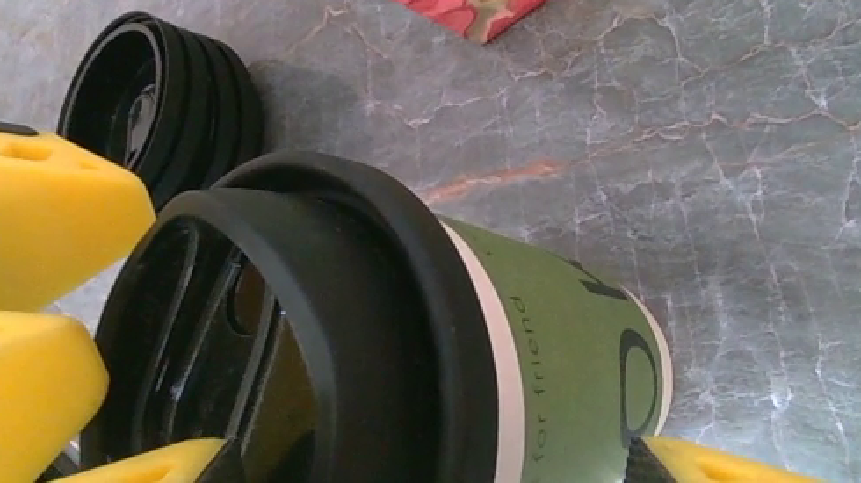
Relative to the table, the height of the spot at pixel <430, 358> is four inches.
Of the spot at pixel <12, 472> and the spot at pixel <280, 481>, the spot at pixel <280, 481> is lower.
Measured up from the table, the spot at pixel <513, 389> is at four inches.
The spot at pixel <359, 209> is four inches above the table.
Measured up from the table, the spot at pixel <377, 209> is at four inches.
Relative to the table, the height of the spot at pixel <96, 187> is five inches.
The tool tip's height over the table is four inches.
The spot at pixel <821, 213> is zero inches above the table.
